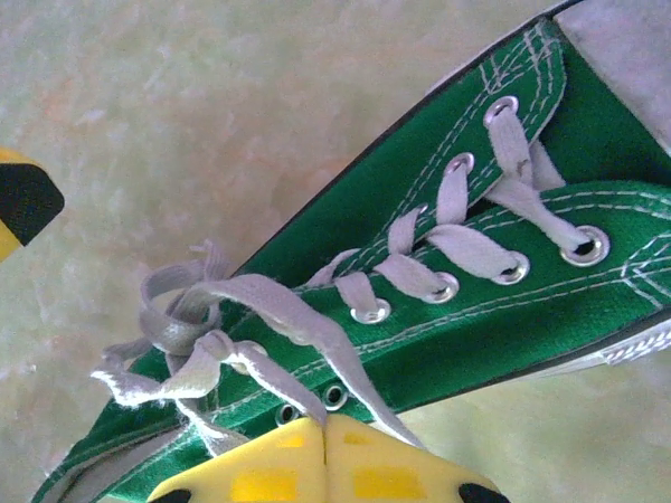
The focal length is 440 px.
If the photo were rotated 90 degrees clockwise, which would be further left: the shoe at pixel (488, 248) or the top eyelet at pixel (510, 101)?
The shoe.
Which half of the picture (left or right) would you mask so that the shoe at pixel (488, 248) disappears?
Right.
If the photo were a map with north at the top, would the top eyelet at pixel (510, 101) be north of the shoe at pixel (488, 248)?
Yes.
